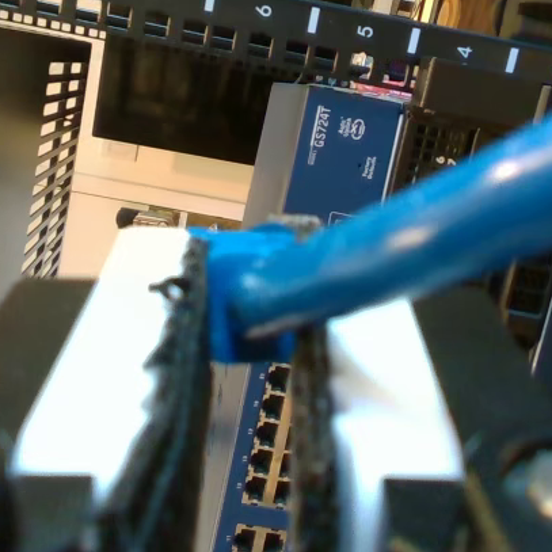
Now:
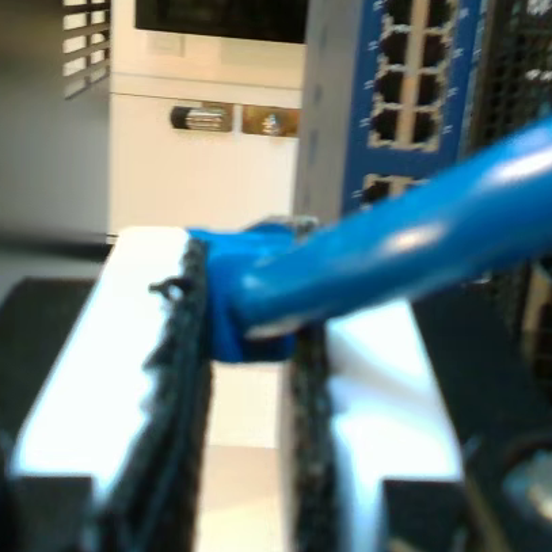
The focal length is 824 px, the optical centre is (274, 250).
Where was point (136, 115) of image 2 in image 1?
[91, 213]
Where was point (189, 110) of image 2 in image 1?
[137, 213]
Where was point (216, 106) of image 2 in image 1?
[163, 210]
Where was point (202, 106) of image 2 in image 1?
[150, 210]
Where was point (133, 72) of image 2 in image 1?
[92, 173]
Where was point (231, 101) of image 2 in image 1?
[177, 207]
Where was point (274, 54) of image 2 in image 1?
[224, 169]
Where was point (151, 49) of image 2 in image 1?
[109, 153]
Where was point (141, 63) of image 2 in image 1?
[99, 165]
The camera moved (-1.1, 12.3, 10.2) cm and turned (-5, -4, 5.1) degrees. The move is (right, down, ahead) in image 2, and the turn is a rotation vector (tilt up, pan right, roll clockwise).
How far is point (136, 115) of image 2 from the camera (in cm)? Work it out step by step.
In image 1: (91, 213)
Lens distortion: small
Without the rotation = (91, 213) rotated by (5, 4, -5.1) degrees = (144, 155)
Shift in y = 155 − 115 = 40 px
Pixels from centre = 155 − 250 = -95 px
Depth = (focal length × move down − pixels from centre × move ahead) / shift = (824 × 12.3 − (-95) × 10.2) / 40 = (10135.2 − (-969)) / 40 = 11104.2 / 40 = 277.6 cm
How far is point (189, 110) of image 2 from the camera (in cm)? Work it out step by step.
In image 1: (137, 213)
Lens distortion: small
Without the rotation = (137, 213) rotated by (5, 4, -5.1) degrees = (189, 151)
Shift in y = 151 − 110 = 41 px
Pixels from centre = 151 − 250 = -99 px
Depth = (focal length × move down − pixels from centre × move ahead) / shift = (824 × 12.3 − (-99) × 10.2) / 41 = (10135.2 − (-1009.8)) / 41 = 11145 / 41 = 271.8 cm
